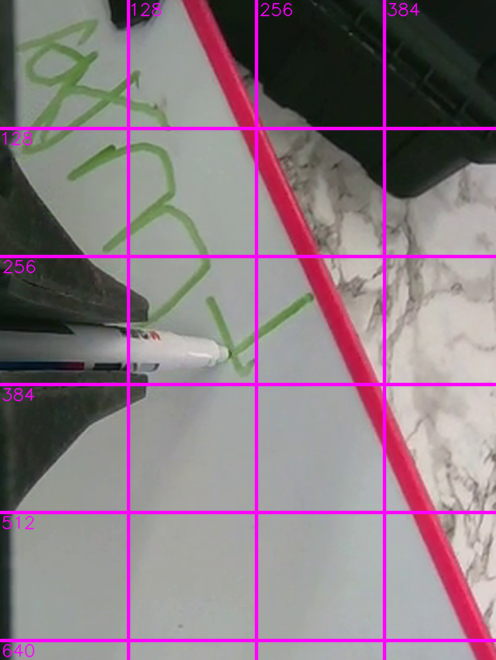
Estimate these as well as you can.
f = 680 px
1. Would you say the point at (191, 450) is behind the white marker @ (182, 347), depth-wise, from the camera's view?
yep
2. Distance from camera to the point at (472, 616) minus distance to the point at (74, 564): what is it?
approx. -4.1 cm
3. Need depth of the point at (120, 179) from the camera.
approx. 19.9 cm
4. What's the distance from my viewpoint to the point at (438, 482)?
approx. 48.7 cm
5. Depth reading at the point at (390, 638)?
approx. 17.5 cm
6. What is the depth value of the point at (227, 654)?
approx. 19.2 cm
